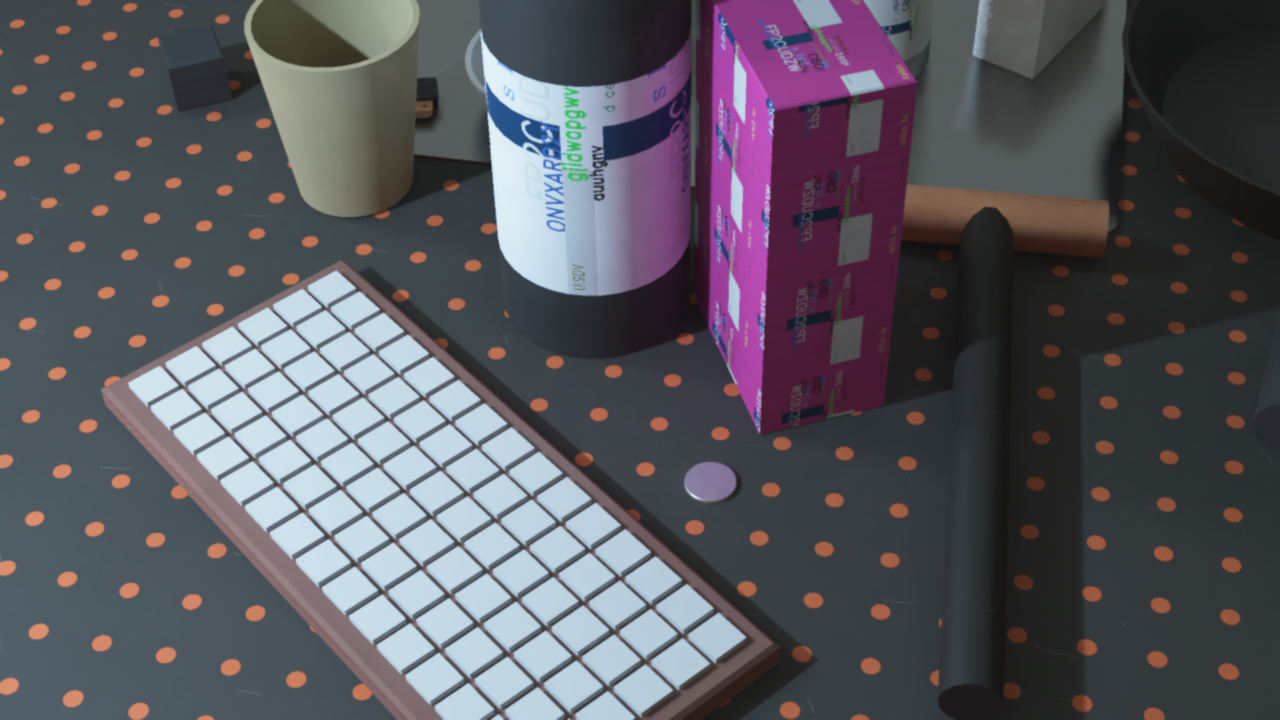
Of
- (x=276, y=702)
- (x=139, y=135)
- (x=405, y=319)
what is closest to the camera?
(x=276, y=702)

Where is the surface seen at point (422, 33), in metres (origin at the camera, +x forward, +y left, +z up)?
(1.087, 0.119, 0.178)

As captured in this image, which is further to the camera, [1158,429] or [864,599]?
[1158,429]

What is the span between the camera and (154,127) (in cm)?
103.5

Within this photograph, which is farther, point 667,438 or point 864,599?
point 667,438

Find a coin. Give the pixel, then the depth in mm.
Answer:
(710,482), 854 mm

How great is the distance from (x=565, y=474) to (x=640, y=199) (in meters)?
0.12

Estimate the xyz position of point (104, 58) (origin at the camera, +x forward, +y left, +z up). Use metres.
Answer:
(1.078, 0.290, 0.163)

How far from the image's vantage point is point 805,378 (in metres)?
0.86

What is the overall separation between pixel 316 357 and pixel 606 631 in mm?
202

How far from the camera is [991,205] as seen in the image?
940 millimetres

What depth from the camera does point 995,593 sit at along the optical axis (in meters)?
0.78

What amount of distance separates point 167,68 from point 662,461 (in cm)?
35.9

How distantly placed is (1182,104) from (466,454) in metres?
0.43

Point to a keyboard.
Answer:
(430, 521)

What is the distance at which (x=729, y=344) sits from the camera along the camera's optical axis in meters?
0.89

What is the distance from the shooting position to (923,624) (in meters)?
0.80

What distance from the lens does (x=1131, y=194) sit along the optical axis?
987 millimetres

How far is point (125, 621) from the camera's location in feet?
2.65
